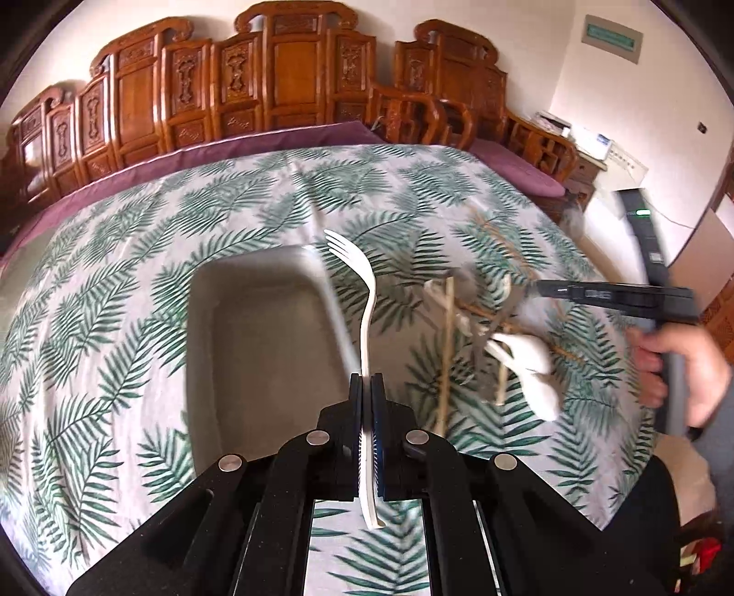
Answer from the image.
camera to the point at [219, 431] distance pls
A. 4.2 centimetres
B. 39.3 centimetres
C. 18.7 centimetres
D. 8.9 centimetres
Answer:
C.
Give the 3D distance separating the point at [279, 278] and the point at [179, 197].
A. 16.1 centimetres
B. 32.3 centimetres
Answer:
B.
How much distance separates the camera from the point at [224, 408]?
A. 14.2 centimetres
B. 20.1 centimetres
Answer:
B.
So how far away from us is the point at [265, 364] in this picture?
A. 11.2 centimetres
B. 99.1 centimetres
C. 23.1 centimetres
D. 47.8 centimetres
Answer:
C.
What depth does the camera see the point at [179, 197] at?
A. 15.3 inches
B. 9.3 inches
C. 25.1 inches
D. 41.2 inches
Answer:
A.
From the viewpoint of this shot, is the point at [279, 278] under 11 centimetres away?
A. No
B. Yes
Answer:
A.
